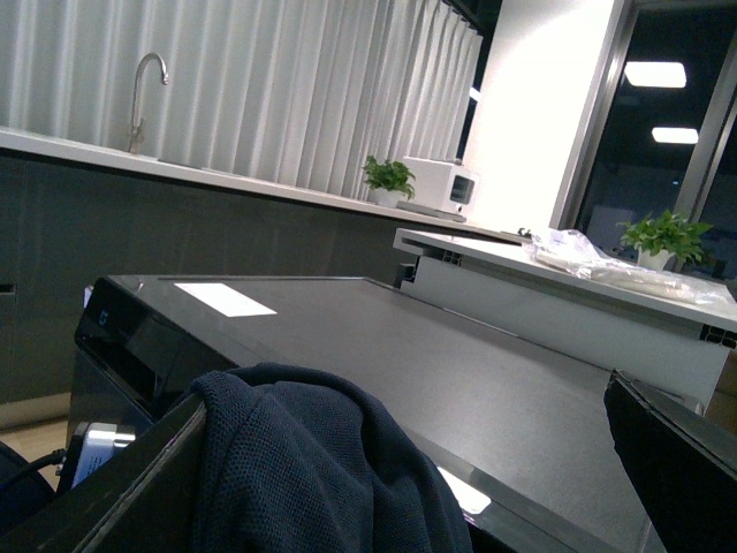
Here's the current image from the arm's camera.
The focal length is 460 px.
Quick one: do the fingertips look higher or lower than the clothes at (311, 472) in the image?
The fingertips are higher in the image.
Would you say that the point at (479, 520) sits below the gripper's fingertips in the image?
Yes.
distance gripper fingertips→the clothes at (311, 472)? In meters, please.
Measured from the fingertips, the clothes at (311, 472) is 0.03 m away.
